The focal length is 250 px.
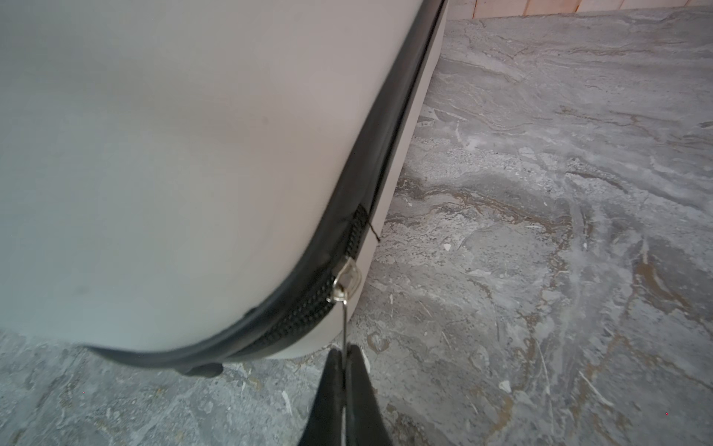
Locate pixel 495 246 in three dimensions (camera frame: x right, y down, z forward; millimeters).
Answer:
(118, 19, 187)

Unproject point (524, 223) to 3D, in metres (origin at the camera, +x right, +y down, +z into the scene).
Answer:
(0.144, 0.003, 0.192)

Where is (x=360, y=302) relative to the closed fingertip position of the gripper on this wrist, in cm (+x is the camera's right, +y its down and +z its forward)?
(1.7, 0.7, 8.7)

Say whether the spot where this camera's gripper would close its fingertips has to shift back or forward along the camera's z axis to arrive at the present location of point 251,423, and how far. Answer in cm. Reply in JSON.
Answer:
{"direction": "forward", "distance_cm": 6.0}

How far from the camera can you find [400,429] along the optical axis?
0.461ft

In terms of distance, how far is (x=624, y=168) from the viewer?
203 millimetres

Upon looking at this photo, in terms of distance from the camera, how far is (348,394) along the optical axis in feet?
0.23

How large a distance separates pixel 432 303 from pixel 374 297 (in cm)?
4.0

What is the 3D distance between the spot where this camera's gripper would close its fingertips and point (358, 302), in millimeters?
89

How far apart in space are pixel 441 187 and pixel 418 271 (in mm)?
80

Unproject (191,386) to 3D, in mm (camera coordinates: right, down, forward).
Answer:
(-101, 108, 171)

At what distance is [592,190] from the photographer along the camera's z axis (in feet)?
0.65

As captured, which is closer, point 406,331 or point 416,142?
point 406,331

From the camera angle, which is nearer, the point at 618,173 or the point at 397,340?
the point at 397,340

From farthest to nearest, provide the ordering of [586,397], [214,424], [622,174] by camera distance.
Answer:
[622,174] > [214,424] > [586,397]

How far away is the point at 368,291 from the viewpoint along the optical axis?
0.18m

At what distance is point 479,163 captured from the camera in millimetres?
230

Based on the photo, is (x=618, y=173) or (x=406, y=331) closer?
(x=406, y=331)

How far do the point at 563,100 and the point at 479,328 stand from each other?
24.7 cm

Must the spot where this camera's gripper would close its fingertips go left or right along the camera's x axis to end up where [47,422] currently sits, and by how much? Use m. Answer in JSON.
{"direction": "left", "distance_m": 0.204}

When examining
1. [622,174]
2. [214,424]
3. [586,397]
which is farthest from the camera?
[622,174]

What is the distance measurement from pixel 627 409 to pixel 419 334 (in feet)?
0.35

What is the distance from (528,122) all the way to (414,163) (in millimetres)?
121

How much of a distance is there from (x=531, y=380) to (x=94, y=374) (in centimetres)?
30.0

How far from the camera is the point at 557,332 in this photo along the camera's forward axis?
15.2 cm

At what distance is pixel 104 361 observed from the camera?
0.630ft

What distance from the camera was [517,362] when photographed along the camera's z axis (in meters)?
0.15
